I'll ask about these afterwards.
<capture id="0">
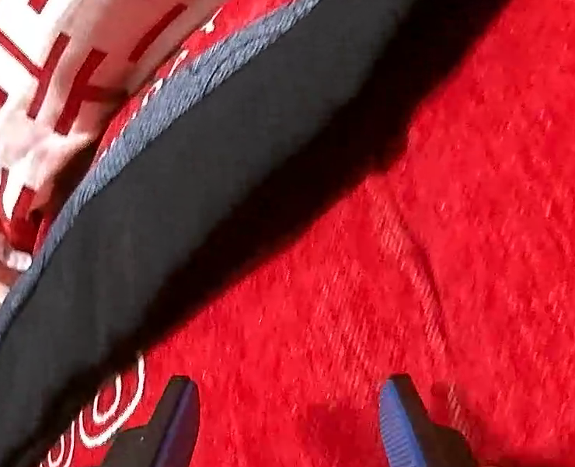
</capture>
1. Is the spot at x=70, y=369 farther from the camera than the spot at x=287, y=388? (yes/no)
Yes.
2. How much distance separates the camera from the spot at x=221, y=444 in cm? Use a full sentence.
The spot at x=221, y=444 is at a depth of 16.3 cm.
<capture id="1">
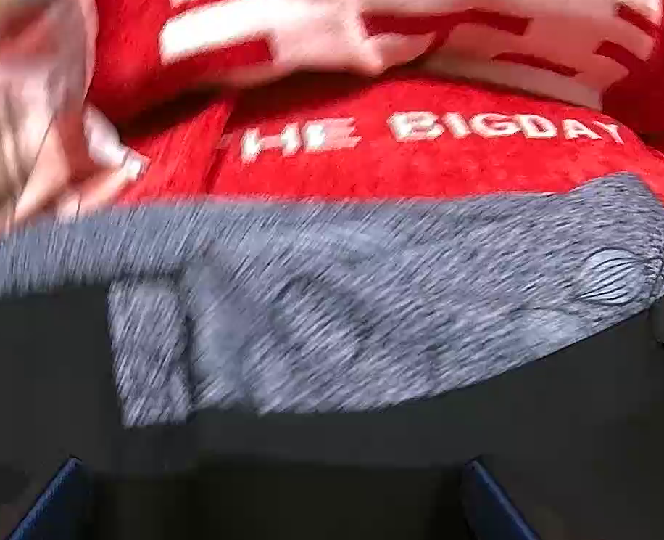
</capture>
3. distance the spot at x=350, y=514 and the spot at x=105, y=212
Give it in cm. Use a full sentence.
The distance of the spot at x=350, y=514 from the spot at x=105, y=212 is about 13.7 cm.
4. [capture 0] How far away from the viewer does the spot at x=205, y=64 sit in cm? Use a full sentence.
The spot at x=205, y=64 lies at roughly 25.8 cm from the camera.
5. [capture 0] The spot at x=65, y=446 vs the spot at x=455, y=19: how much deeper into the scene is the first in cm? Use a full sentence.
Taking the spot at x=455, y=19 as the reference, the spot at x=65, y=446 is farther away by 11.0 cm.
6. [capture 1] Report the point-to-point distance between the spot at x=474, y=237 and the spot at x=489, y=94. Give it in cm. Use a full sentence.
The spot at x=474, y=237 and the spot at x=489, y=94 are 19.8 cm apart.
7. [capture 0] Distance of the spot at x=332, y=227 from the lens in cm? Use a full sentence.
The camera is separated from the spot at x=332, y=227 by 16.7 cm.
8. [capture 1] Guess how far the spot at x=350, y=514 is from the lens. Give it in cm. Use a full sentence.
From where the picture was taken, the spot at x=350, y=514 is about 10.5 cm away.
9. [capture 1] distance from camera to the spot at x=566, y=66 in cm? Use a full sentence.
As far as I can tell, the spot at x=566, y=66 is 29.0 cm from the camera.
